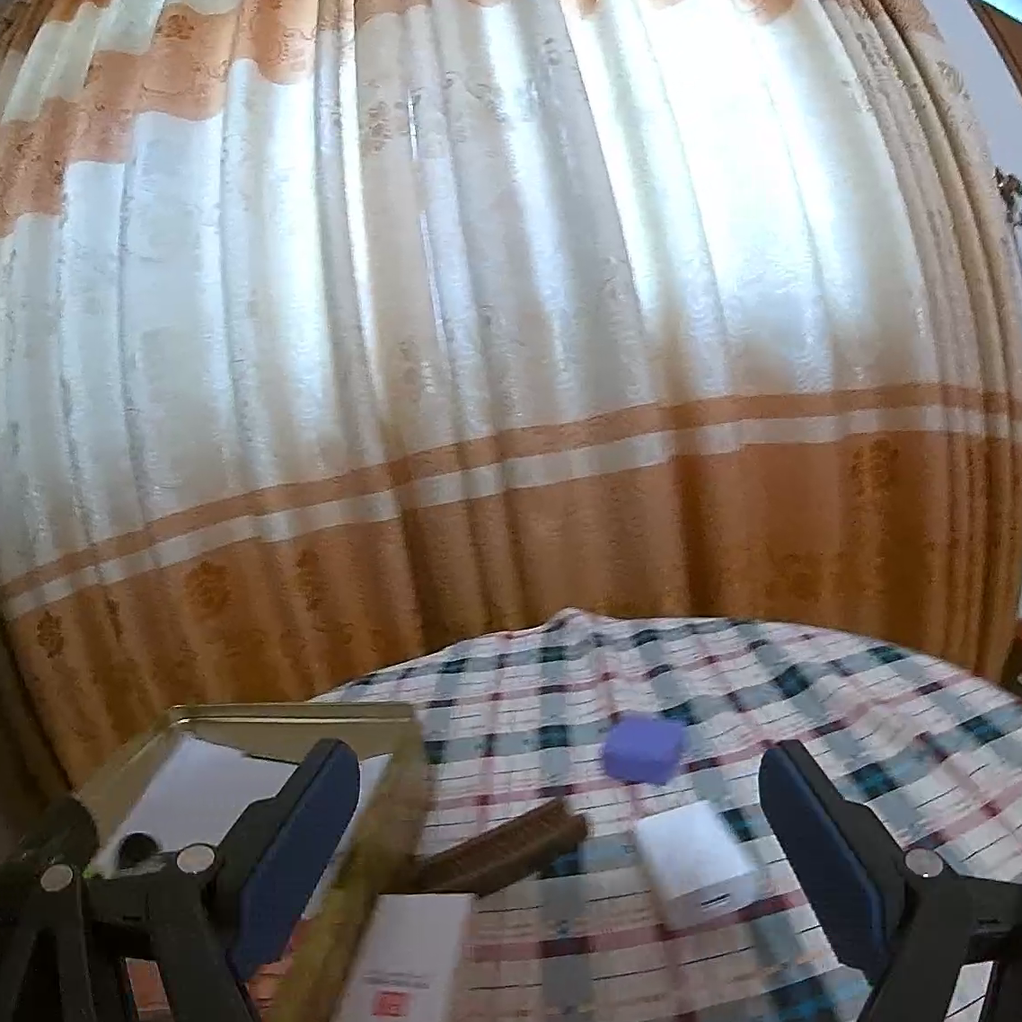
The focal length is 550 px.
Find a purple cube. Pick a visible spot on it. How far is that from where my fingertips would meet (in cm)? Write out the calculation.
Where the fingertips would meet: pixel (561, 744), depth ≈ 12.9 cm
Purple cube: pixel (643, 748), depth ≈ 28.8 cm
Ahead = object depth - fingertip depth = 28.8 - 12.9 = 15.9 cm
Right of the fingertips ≈ 4.6 cm
Down from the fingertips ≈ 4.8 cm
Total distance = √(ahead² + right² + down²) = √(15.9² + 4.6² + 4.8²) = 17.2 cm
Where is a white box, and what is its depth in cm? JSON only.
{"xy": [700, 863], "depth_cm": 19.7}
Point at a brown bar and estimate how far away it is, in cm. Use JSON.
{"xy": [502, 850], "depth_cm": 23.2}
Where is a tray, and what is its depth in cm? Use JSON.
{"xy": [282, 719], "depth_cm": 32.1}
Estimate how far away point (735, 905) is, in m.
0.190
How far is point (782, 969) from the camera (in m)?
0.157
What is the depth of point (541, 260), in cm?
53.5
